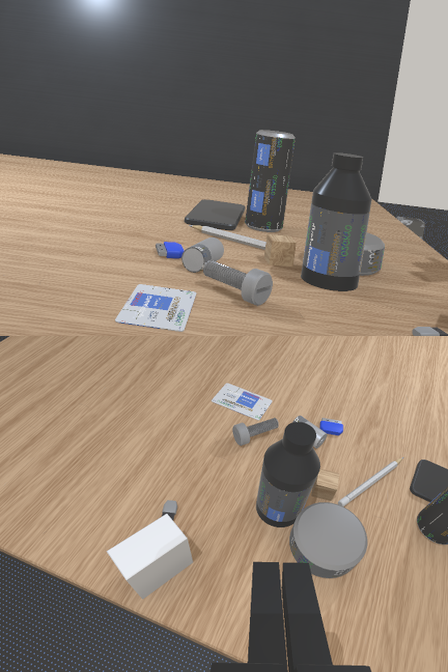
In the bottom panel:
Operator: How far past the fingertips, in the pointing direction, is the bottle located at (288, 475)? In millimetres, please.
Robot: 159 mm
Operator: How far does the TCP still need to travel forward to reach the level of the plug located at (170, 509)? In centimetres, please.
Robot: 21.0 cm
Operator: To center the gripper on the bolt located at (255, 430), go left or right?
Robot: Left
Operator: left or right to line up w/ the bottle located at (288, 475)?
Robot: Right
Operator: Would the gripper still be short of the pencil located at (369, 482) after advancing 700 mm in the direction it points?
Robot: No
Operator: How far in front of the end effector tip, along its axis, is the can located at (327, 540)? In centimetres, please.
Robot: 17.0 cm
